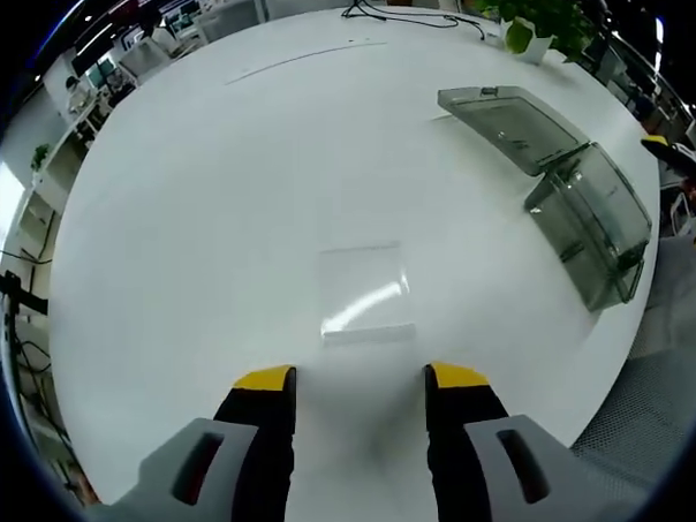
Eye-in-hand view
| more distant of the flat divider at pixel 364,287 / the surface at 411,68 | The surface at 411,68. |
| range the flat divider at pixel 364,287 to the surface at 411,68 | 31 cm. |
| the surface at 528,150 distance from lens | 14 cm. |
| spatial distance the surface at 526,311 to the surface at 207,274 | 21 cm. |
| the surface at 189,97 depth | 27 cm. |
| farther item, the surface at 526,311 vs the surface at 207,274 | The surface at 207,274. |
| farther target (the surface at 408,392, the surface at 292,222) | The surface at 292,222. |
